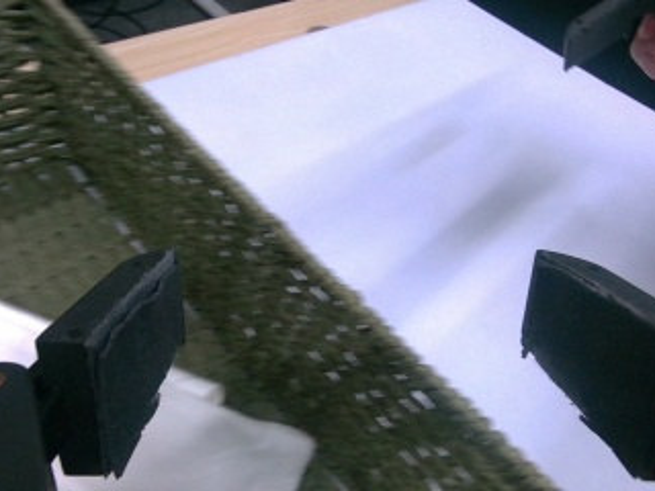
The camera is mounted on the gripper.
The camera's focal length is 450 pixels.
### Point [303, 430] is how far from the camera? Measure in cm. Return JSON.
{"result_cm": 23}

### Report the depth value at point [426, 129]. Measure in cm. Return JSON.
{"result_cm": 43}

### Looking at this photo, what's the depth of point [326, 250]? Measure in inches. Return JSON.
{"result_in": 12}

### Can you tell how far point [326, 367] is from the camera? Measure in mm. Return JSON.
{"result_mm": 178}

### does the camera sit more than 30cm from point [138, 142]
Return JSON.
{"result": false}

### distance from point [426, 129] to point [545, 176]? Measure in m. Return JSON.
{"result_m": 0.12}

